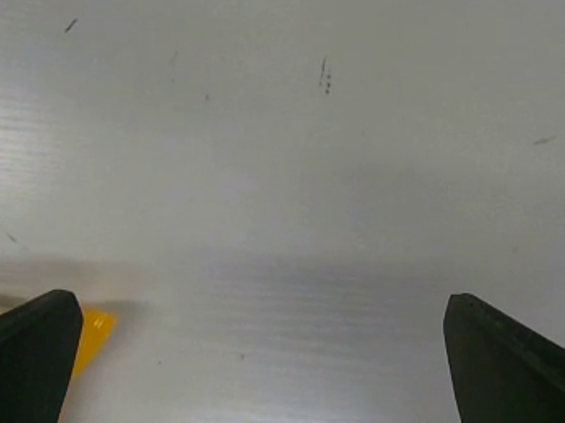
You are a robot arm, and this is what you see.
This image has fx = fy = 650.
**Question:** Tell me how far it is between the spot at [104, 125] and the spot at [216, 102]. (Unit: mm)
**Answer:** It's about 51 millimetres.

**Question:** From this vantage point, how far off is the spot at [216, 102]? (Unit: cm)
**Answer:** Its depth is about 29.9 centimetres.

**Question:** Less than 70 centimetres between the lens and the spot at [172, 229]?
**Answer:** yes

